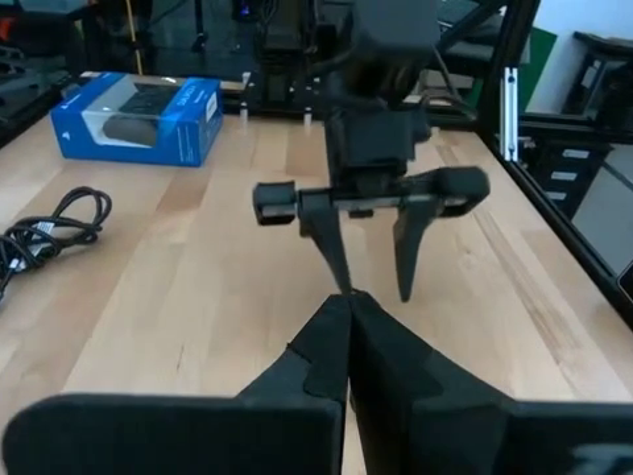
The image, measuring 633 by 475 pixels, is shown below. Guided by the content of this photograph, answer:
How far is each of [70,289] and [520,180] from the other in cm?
58.8

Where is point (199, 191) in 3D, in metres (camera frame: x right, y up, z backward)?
(-0.143, 0.056, -0.519)

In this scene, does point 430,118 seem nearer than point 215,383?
No

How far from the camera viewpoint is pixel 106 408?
0.114ft

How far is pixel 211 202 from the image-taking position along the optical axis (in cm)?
50.2

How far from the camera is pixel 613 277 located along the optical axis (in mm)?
442

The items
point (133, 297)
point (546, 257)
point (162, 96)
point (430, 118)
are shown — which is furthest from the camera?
point (430, 118)

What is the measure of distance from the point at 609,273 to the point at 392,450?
0.481 metres

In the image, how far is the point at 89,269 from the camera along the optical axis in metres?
0.389

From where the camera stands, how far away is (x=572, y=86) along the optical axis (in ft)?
10.690

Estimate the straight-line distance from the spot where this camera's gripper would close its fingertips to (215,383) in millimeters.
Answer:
230

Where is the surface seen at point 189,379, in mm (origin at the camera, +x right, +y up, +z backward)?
(-93, -103, -306)

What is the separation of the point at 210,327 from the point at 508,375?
0.242 metres

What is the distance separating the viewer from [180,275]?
396 mm

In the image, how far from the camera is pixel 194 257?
41.8 cm

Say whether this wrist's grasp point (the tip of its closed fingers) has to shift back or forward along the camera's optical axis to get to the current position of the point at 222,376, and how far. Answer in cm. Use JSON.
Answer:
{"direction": "forward", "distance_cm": 20.2}

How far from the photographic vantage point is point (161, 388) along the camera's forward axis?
298 millimetres

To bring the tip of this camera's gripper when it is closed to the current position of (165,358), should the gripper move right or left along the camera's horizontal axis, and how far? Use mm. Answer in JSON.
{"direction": "left", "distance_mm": 122}

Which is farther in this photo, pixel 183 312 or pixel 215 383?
pixel 183 312

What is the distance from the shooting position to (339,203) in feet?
1.060

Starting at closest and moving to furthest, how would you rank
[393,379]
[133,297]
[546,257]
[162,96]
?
[393,379]
[133,297]
[546,257]
[162,96]

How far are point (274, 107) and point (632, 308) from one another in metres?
0.561

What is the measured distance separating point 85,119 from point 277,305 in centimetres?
36.4

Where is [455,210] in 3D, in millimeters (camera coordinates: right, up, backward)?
(109, 21, -339)

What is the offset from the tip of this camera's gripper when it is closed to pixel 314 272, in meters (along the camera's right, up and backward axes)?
(-0.010, -0.014, -0.308)

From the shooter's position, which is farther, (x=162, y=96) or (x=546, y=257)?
(x=162, y=96)

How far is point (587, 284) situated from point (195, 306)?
1.283 feet
